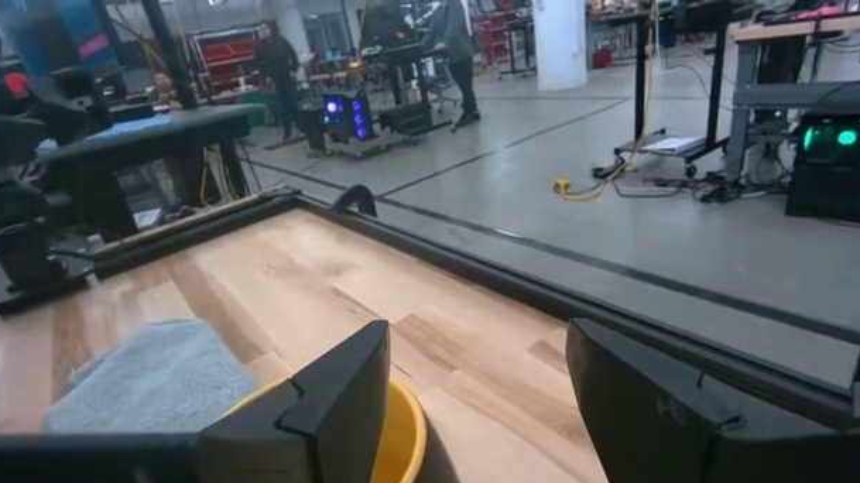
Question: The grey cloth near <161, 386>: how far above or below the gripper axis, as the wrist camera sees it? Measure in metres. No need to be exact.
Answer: You need 0.16 m down.

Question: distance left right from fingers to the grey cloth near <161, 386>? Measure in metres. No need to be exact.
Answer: Estimate: 0.22 m left.

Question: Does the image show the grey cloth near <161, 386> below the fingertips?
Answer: Yes.

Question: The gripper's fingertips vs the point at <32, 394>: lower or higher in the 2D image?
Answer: In the 2D image, the gripper's fingertips appear higher than the point at <32, 394>.

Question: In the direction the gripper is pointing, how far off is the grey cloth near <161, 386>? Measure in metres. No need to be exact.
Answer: The grey cloth near <161, 386> is 0.19 m ahead.

